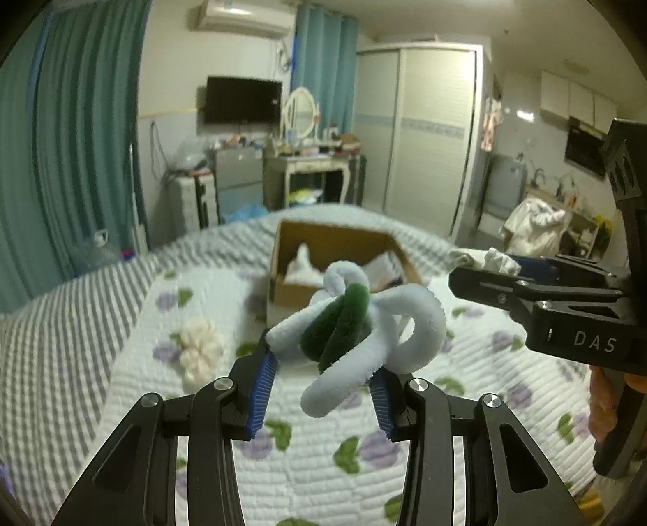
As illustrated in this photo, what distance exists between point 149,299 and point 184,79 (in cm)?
194.5

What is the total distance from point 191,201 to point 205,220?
0.18m

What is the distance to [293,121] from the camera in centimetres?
214.6

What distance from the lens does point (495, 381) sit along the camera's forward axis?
27.6cm

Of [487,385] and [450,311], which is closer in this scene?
[487,385]

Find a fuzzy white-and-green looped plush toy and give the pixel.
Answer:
(354, 325)

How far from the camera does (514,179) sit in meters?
2.36

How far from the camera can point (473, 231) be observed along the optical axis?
2789 mm

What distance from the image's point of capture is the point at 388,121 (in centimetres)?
229.3

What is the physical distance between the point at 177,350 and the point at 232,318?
10.1cm

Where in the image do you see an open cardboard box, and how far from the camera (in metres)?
(317, 239), 0.463 metres

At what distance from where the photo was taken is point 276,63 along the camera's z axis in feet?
5.86

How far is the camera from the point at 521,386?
25.4 cm

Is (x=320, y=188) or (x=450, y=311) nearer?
(x=450, y=311)

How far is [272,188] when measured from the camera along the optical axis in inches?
85.90

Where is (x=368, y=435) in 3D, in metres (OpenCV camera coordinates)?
(0.051, 0.189, 0.230)

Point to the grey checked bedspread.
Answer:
[66, 300]

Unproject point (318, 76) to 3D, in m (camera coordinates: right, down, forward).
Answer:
(-0.038, -1.880, 2.057)

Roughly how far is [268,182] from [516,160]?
3141 mm

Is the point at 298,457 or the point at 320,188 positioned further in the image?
the point at 320,188
